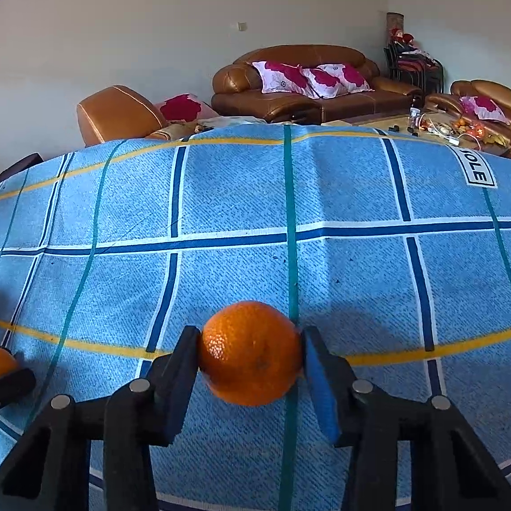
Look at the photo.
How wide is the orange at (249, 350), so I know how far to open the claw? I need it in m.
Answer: 0.041
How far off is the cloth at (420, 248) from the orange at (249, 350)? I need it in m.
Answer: 0.121
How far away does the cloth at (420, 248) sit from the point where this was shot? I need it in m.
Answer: 0.144
